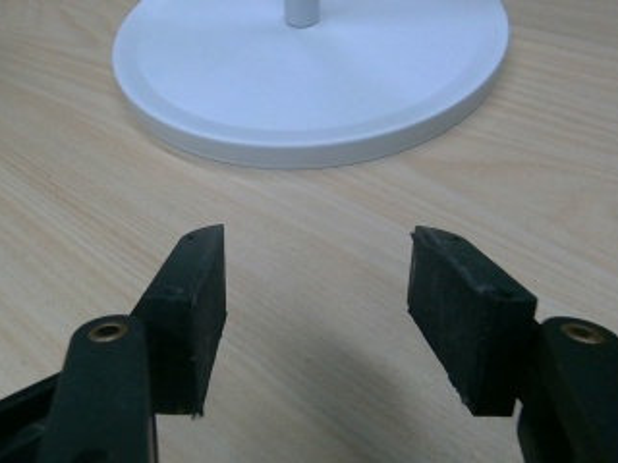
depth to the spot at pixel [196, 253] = 3 in
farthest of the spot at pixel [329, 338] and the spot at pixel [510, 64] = the spot at pixel [510, 64]
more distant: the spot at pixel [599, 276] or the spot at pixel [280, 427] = the spot at pixel [599, 276]
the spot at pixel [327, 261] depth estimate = 6 in
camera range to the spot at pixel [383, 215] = 6 in
